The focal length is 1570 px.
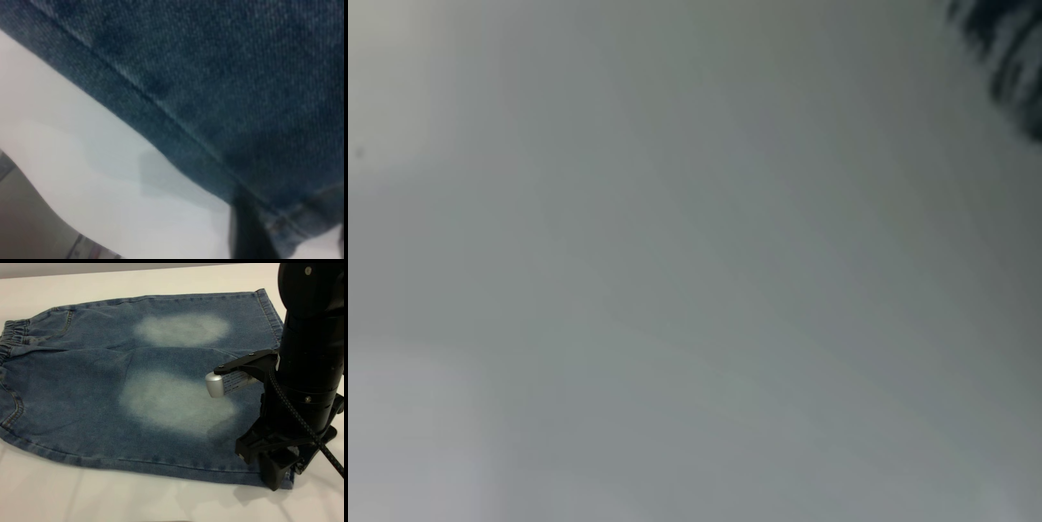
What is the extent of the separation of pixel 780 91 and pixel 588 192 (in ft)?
0.086

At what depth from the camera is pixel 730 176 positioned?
19.0cm

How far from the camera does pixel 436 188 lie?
0.192 metres

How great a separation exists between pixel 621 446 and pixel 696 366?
0.014 meters

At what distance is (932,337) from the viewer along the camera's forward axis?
0.193 metres

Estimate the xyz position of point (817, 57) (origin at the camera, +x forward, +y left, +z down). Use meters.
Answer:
(0.186, -0.014, -0.024)

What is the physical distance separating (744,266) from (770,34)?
0.093 ft

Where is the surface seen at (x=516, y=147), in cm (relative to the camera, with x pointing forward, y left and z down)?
(19.0, 2.1, -1.4)

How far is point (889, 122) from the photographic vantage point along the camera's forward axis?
187 mm

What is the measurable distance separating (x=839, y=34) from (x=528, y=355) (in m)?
0.055

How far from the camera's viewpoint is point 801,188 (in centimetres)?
19.0

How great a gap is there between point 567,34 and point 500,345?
0.039 metres

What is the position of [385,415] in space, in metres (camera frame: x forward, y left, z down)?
(0.199, 0.039, 0.019)

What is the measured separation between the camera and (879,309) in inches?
7.58

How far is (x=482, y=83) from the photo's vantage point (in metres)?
0.188

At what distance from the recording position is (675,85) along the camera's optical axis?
0.615ft

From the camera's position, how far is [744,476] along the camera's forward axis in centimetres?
19.9
